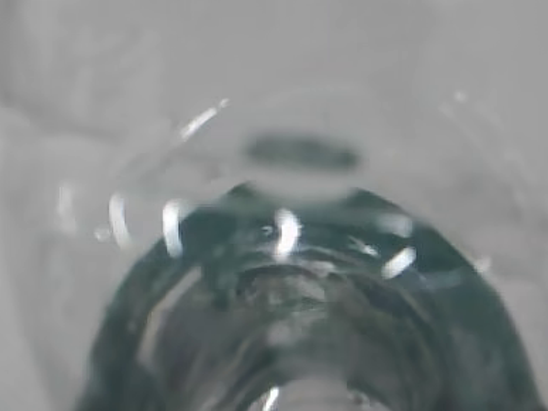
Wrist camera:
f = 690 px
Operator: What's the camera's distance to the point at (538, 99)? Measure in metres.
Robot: 0.387
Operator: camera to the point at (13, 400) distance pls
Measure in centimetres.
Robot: 35.7
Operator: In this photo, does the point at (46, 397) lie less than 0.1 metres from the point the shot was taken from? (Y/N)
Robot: N.
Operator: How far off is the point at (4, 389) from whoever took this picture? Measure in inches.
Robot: 14.3
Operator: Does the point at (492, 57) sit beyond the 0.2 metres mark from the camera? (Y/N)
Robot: Y.
